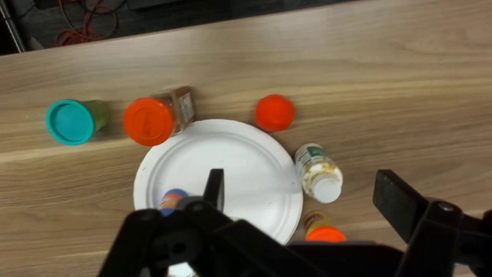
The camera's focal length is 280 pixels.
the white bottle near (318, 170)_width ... 4.0 centimetres
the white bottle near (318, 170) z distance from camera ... 29.1 centimetres
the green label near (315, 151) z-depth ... 33.1 centimetres
